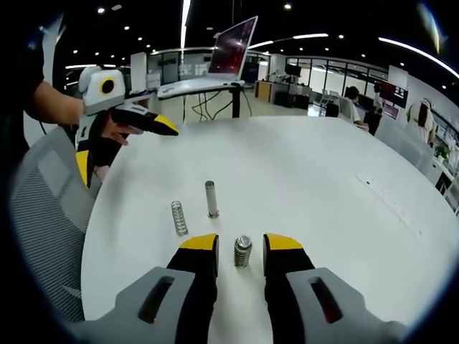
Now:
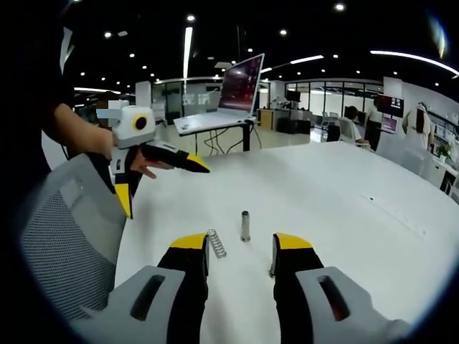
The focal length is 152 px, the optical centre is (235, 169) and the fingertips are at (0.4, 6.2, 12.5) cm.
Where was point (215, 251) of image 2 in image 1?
[176, 227]
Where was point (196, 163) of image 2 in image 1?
[164, 124]
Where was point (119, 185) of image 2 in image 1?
[80, 153]
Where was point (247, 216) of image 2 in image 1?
[211, 187]
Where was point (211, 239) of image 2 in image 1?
[174, 213]
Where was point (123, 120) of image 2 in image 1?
[90, 86]
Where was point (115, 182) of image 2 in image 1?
[78, 150]
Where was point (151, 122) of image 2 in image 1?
[120, 85]
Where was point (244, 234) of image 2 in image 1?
[212, 209]
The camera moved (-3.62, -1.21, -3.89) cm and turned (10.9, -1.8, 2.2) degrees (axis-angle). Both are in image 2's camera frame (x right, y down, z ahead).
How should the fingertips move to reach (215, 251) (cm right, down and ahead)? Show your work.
Same point in image 1: (176, 227)
Lens distortion: too large to triangulate
Depth by eye ≈ 20.6 cm
Right of the camera ≈ -3.0 cm
Down from the camera ≈ 12.5 cm
From the fingertips = (right, down, depth) − fingertips = (-3.0, 12.5, 20.6) − (0.4, 6.2, 12.5) = (-3.4, 6.3, 8.1) cm
Between the fingers? no
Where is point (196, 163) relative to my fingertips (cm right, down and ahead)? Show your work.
Same point in image 1: (164, 124)
Lens distortion: too large to triangulate
Depth by eye ≈ 27.1 cm
Right of the camera ≈ -7.2 cm
Down from the camera ≈ -1.1 cm
From the fingertips = (right, down, depth) − fingertips = (-7.2, -1.1, 27.1) − (0.4, 6.2, 12.5) = (-7.6, -7.3, 14.6) cm
Between the fingers? no
